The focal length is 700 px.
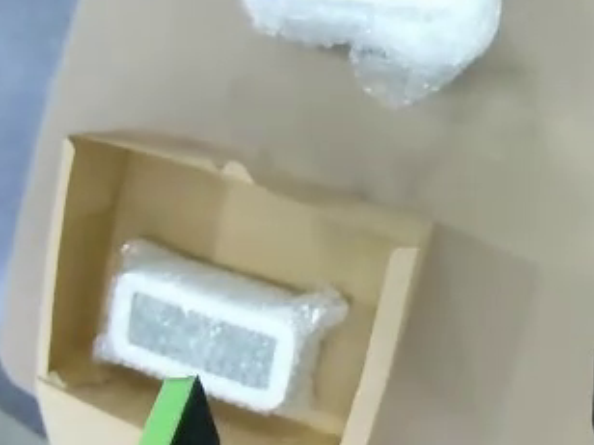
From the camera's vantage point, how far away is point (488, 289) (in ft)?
1.527

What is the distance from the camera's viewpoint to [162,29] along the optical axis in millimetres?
509

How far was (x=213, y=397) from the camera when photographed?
1.731ft

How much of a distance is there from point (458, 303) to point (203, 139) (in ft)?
0.716

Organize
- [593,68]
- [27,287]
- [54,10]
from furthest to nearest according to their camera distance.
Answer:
[54,10] > [27,287] > [593,68]

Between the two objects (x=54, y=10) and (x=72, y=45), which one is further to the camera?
(x=54, y=10)

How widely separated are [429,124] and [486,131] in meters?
0.039

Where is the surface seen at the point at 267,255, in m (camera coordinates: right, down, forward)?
(-0.022, 0.024, 0.510)

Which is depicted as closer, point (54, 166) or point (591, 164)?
point (591, 164)

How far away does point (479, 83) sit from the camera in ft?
1.460

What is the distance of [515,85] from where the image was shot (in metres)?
0.438

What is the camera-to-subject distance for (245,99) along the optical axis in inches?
19.58

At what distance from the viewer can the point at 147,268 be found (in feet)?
1.595

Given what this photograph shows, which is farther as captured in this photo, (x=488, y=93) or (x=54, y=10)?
(x=54, y=10)

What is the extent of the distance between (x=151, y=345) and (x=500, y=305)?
0.804ft

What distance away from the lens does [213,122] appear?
0.508 m

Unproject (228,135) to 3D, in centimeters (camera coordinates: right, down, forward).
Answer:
(-5.0, -6.2, 50.6)

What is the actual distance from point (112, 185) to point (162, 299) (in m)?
0.102

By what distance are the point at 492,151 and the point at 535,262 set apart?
0.081 metres

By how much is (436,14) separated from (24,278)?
422mm

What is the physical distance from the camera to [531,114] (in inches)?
17.24

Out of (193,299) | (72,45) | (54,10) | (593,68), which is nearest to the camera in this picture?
(593,68)

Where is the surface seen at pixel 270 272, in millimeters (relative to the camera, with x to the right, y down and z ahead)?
(-19, 37, 511)
